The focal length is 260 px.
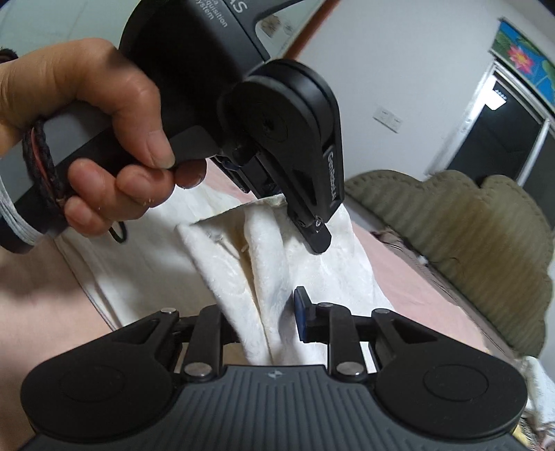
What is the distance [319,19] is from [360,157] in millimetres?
1069

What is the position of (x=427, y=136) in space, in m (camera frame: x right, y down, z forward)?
(0.899, -0.627, 1.313)

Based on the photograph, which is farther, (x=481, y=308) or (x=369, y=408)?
(x=481, y=308)

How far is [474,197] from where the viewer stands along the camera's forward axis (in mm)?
1208

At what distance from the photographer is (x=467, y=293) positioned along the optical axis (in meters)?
1.31

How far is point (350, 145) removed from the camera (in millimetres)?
1512

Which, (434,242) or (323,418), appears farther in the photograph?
(434,242)

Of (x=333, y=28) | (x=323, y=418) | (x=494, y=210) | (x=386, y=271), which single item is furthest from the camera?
(x=333, y=28)

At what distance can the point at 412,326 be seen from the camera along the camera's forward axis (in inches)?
3.02

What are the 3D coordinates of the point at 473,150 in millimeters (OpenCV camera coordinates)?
(1219, -563, 1236)

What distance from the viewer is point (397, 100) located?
1.34m

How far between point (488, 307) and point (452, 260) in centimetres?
46.6

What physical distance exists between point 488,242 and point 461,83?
1.03 m

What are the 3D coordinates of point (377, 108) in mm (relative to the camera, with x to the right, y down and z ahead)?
(610, -819, 1403)

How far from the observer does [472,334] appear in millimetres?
493

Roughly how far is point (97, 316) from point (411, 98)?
1.77 metres

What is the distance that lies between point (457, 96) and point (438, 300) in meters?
1.43

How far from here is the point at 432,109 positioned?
126.5 centimetres

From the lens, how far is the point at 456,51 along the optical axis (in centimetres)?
107.4

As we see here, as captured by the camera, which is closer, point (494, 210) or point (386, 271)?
point (386, 271)

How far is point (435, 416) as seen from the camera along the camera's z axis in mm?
37

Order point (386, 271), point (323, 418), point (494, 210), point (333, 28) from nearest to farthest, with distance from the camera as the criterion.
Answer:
point (323, 418) < point (386, 271) < point (494, 210) < point (333, 28)

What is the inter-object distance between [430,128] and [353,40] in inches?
31.80
